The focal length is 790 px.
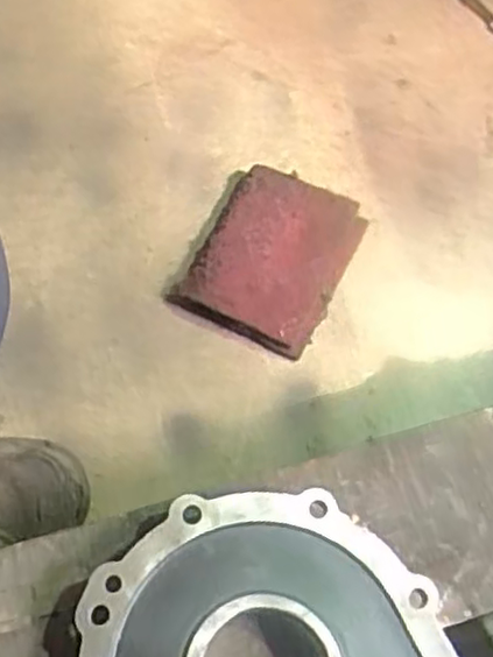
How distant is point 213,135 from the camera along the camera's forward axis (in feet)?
2.510

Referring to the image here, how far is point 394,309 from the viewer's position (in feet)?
2.270

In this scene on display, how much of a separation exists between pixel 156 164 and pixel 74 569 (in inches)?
15.84

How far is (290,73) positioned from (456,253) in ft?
0.787

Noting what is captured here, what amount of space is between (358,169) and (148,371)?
0.279 m

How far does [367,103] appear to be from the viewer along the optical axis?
30.70 inches

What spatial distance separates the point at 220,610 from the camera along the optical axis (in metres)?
0.444

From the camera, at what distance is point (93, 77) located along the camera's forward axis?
775 millimetres

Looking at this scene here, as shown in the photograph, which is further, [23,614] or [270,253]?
[270,253]

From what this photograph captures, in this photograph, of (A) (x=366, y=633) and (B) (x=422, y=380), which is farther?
(B) (x=422, y=380)

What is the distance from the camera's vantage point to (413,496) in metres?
0.503

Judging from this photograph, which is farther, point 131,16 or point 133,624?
point 131,16

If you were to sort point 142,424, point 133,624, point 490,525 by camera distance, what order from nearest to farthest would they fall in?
point 133,624 < point 490,525 < point 142,424

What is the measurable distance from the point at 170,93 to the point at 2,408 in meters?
0.347

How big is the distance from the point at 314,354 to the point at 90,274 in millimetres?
210

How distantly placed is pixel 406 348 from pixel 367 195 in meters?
0.151

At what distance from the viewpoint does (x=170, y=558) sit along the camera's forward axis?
1.481ft

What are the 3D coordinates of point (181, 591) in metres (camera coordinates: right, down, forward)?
(-0.037, 0.149, 0.446)

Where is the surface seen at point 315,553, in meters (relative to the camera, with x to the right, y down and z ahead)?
(0.040, 0.131, 0.460)

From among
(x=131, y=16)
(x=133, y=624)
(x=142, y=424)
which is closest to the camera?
(x=133, y=624)

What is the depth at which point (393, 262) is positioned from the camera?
707 millimetres

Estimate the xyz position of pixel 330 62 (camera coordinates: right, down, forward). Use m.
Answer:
(0.082, -0.262, 0.786)

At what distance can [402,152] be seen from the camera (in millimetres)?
767
